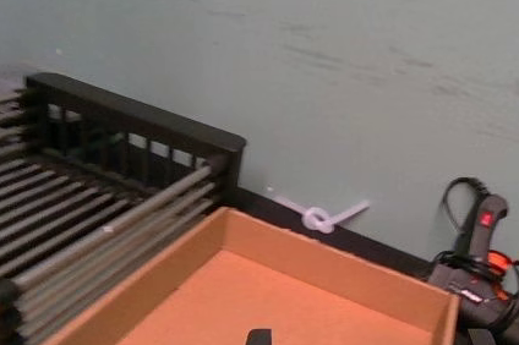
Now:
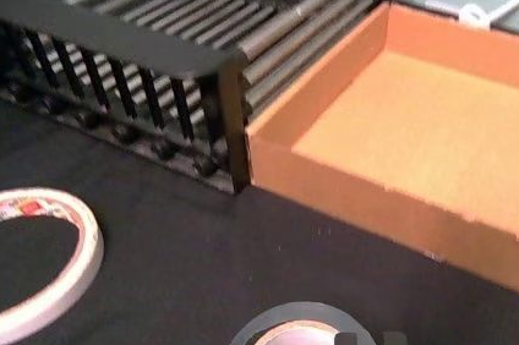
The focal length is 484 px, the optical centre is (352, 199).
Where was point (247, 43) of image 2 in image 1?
[26, 274]
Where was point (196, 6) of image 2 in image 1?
[21, 187]
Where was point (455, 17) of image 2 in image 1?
[300, 217]
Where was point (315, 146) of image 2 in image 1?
out of view
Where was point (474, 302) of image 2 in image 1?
out of view
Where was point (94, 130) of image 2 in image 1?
out of view
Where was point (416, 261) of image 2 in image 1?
out of view
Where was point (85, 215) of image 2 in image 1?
out of view
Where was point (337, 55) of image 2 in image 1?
[155, 267]
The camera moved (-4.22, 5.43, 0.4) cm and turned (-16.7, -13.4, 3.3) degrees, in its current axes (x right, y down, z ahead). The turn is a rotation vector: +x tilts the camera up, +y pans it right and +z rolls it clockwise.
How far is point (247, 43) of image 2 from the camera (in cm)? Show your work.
Same point in image 1: (26, 274)
Lens distortion: small
Without the rotation = (26, 274) rotated by (16.7, 13.4, -3.3) degrees = (173, 144)
Shift in y = 144 - 43 = 101 px
Pixels from centre = 144 - 199 = -55 px
Depth = (focal length · move down - pixels from centre · move ahead) / shift = (484 · 5.43 - (-55) · 0.4) / 101 = (2628.12 - (-22)) / 101 = 2650.12 / 101 = 26.2 cm
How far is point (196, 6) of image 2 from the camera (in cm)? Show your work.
Same point in image 1: (21, 187)
Lens distortion: small
Without the rotation = (21, 187) rotated by (16.7, 13.4, -3.3) degrees = (153, 66)
Shift in y = 66 - 6 = 60 px
Pixels from centre = 66 - 199 = -133 px
Depth = (focal length · move down - pixels from centre · move ahead) / shift = (484 · 5.43 - (-133) · 0.4) / 60 = (2628.12 - (-53.2)) / 60 = 2681.32 / 60 = 44.7 cm
